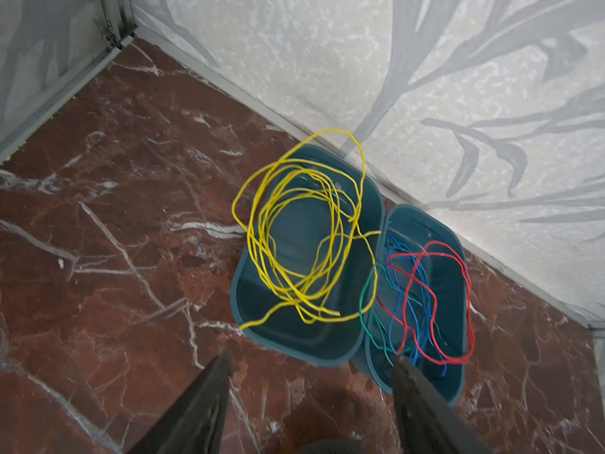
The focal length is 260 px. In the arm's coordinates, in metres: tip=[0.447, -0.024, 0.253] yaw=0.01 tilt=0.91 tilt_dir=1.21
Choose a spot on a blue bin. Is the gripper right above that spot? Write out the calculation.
Blue bin: pixel (322, 343)
Spot straight below the gripper: (219, 344)
Gap right in the image: about 0.124 m
Gap up in the image: about -0.002 m
Image right, in the arm's axes = (cos(yaw), sin(yaw)) = (cos(0.01), sin(0.01)) = (1.000, 0.010)
Image up, in the arm's axes = (-sin(yaw), cos(yaw)) = (-0.010, 1.000)
Move = gap right * image right + gap up * image up = 0.124 * (1.000, 0.010) + (-0.002) * (-0.010, 1.000) = (0.124, -0.001) m
Goal = tip + move = (0.447, -0.024) + (0.124, -0.001) = (0.571, -0.025) m
Distance to move = sqrt(0.124^2 + (-0.001)^2) = 0.124 m
Lined up (within 0.02 m)? 0.124 >= 0.02, so no
